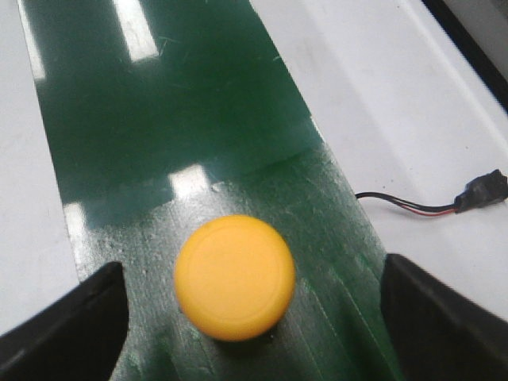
How wide is the yellow button, so I know how far to open the claw? Answer in mm. No need to be exact. Leave out the unit. 39
What's the camera's distance to the yellow button? Answer in mm. No need to be exact. Leave out the unit. 127
